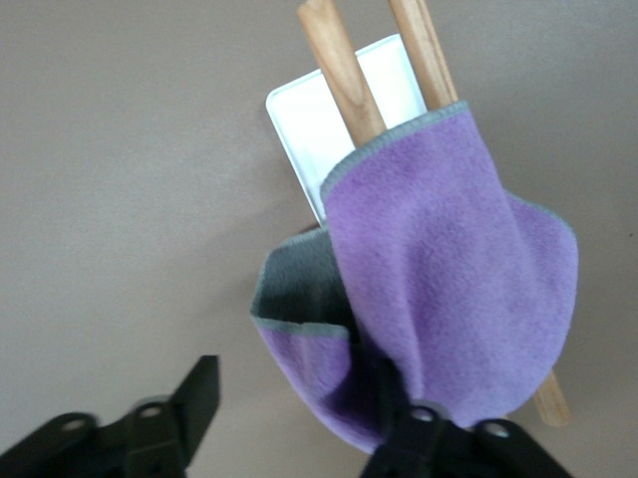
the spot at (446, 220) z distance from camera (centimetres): 14.5
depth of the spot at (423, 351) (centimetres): 14.8
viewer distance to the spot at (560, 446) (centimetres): 33.3
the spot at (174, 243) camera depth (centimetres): 28.7
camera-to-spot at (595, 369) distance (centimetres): 31.9
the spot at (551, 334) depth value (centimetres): 16.6
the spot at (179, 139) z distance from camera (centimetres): 27.2
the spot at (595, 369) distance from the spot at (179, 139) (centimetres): 37.7
